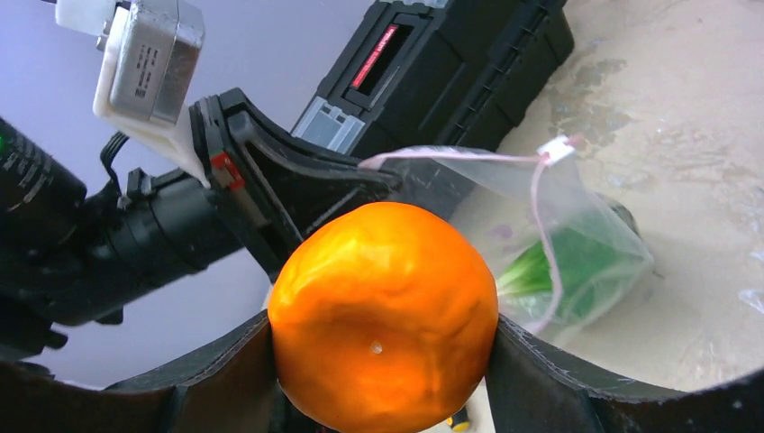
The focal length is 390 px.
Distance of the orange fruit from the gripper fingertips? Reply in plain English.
It measures 4.3 centimeters.
